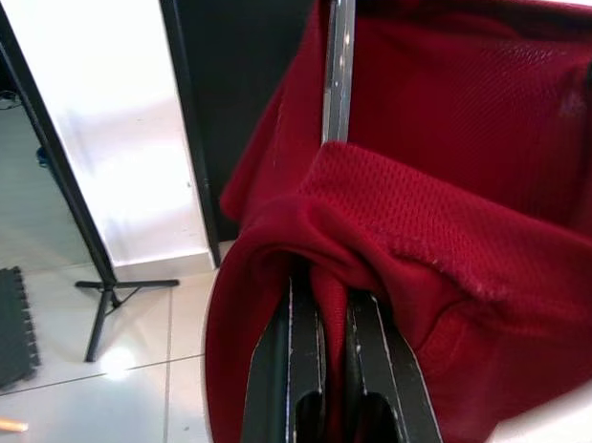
Can you tell how far the spot at pixel (378, 357) is from the camera?
Options: 97 mm | 67 mm | 32 mm | 47 mm
67 mm

How far away does the spot at pixel (507, 245) sit from the point where this was shot?
Options: 50 mm | 81 mm
81 mm

Checking: how far is the spot at pixel (399, 182) from my camera right now?
Options: 45 mm | 78 mm
78 mm

Find the depth of the spot at pixel (196, 179).
Options: 1076 mm | 2292 mm
1076 mm

What distance is the spot at pixel (343, 161) from the camera at?
Options: 55 mm | 116 mm | 169 mm | 80 mm
80 mm

